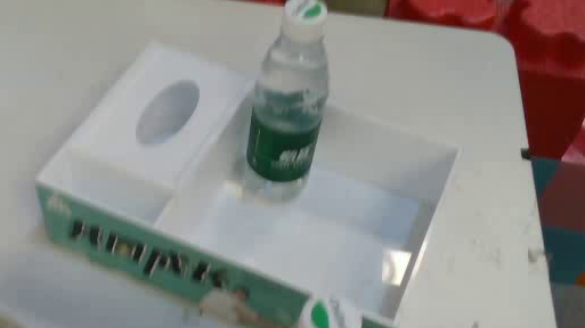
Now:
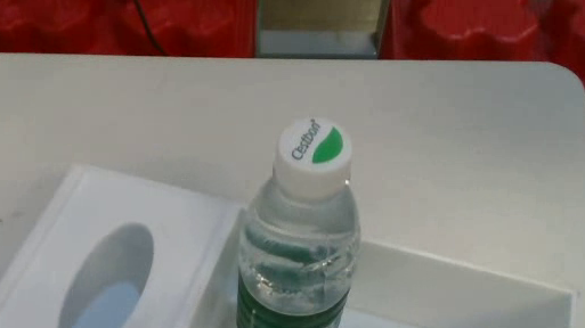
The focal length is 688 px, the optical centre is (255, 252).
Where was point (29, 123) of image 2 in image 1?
[114, 29]
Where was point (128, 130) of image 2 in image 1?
[183, 41]
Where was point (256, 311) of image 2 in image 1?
[260, 132]
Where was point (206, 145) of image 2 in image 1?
[238, 57]
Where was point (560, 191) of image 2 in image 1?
[481, 115]
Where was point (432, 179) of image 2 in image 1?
[393, 97]
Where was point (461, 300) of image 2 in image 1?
[393, 156]
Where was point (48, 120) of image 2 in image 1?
[127, 28]
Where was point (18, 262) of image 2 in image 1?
[114, 91]
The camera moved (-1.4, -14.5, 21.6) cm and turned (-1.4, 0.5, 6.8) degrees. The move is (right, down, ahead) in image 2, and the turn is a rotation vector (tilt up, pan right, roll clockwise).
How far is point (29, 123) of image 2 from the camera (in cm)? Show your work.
In image 1: (114, 29)
Lens distortion: small
Corrected for the turn = (114, 29) rotated by (1.4, -0.5, -6.8) degrees = (80, 29)
Parallax in y = 29 - 123 = -94 px
Pixels from centre = 29 - 252 = -223 px
Depth = (focal length · move down - pixels from centre · move ahead) / parallax = (688 · (-14.5) - (-223) · 21.6) / (-94) = (-9976 - (-4816.8)) / (-94) = -5159.2 / (-94) = 54.9 cm
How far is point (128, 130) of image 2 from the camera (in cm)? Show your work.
In image 1: (183, 41)
Lens distortion: small
Corrected for the turn = (183, 41) rotated by (1.4, -0.5, -6.8) degrees = (151, 33)
Parallax in y = 33 - 130 = -97 px
Pixels from centre = 33 - 252 = -219 px
Depth = (focal length · move down - pixels from centre · move ahead) / parallax = (688 · (-14.5) - (-219) · 21.6) / (-97) = (-9976 - (-4730.4)) / (-97) = -5245.6 / (-97) = 54.1 cm
